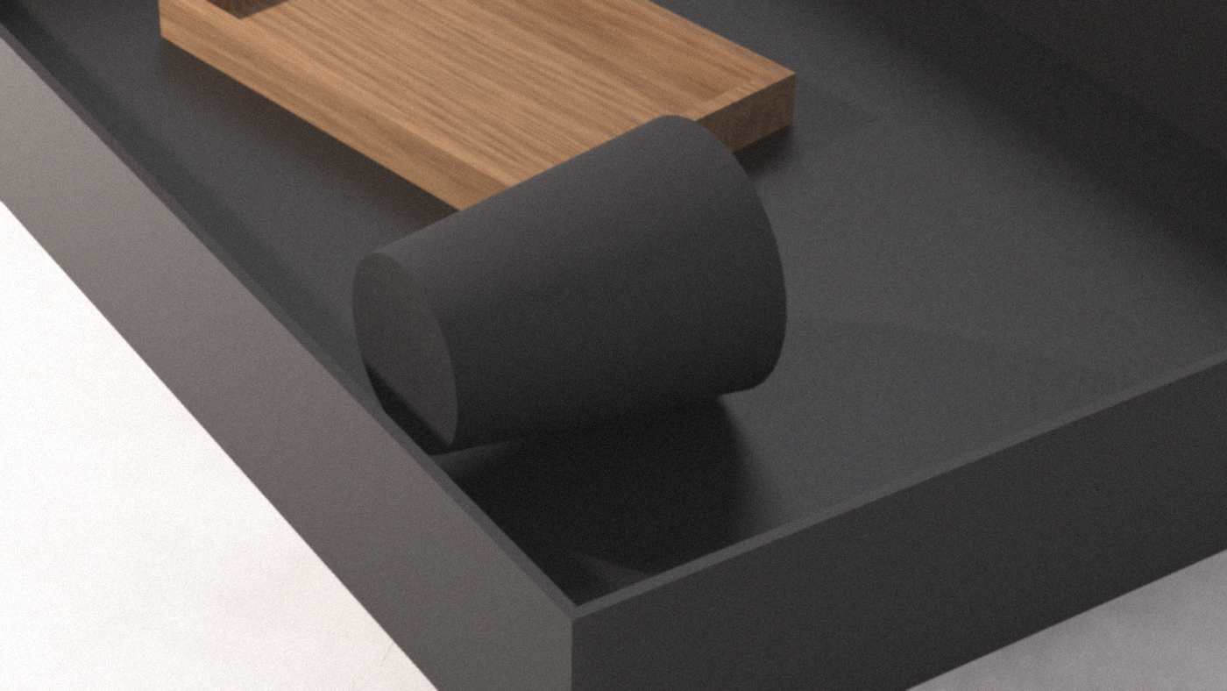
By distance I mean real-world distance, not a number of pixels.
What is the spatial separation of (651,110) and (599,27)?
0.066m

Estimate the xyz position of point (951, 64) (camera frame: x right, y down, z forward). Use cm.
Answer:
(13.2, -11.0, 112.6)

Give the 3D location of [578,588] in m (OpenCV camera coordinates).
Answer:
(-0.010, 0.072, 0.854)

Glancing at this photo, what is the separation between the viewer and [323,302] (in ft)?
3.212

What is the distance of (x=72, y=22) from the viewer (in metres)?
1.142

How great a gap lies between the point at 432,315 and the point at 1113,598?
21.9 cm

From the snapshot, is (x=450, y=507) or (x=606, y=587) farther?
(x=606, y=587)

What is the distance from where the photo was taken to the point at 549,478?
0.899m

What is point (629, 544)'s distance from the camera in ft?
2.861

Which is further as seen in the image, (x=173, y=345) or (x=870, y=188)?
(x=870, y=188)

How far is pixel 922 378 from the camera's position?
0.948 meters

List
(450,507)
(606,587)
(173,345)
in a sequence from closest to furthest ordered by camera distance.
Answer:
1. (450,507)
2. (606,587)
3. (173,345)

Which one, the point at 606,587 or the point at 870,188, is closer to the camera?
the point at 606,587

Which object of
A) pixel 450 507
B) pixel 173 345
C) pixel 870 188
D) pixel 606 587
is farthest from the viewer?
pixel 870 188

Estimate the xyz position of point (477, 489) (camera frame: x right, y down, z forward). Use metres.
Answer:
(-0.042, 0.045, 0.893)

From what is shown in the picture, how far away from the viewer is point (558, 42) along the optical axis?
3.705 ft

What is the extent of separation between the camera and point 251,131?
1.073 meters

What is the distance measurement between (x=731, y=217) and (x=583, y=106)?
0.723 feet

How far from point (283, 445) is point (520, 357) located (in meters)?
0.077

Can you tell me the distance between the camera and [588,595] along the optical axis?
33.52 inches

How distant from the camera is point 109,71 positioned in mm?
1110

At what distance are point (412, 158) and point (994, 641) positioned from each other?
314 mm
